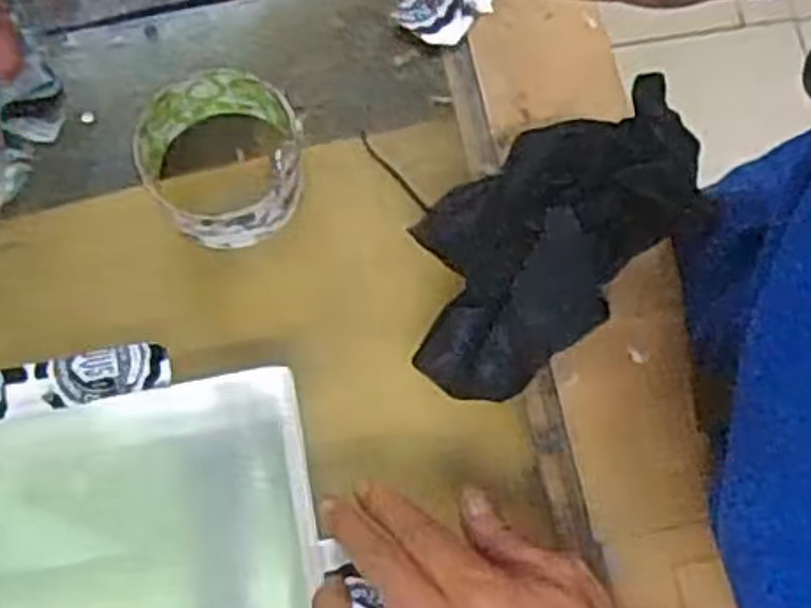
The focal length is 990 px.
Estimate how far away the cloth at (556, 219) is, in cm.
49.3
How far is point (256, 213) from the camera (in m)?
0.484
